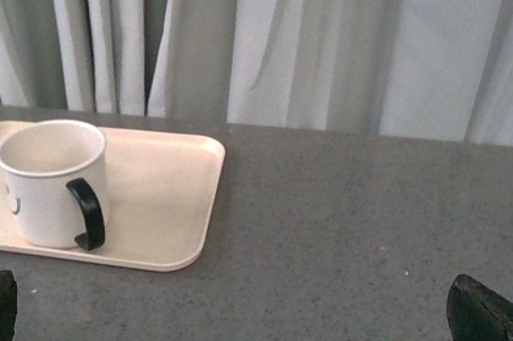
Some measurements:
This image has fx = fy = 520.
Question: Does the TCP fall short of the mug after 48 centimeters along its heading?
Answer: No.

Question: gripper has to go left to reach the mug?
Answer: Yes.

